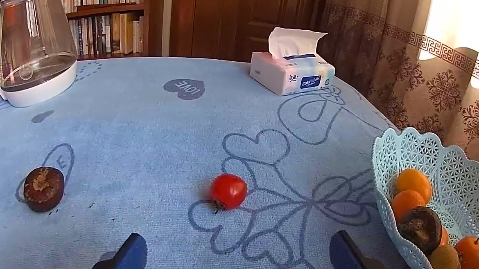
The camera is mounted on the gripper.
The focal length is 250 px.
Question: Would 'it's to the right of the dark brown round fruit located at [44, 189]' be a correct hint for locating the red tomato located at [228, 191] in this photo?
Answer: Yes.

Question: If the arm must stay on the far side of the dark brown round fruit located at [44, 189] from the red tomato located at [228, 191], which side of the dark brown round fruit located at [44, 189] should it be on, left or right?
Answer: Left.

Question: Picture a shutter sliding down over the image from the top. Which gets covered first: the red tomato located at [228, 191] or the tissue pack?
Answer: The tissue pack.

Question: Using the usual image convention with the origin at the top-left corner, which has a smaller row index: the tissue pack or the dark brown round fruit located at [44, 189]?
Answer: The tissue pack.

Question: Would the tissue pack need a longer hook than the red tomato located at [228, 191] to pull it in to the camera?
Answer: Yes.

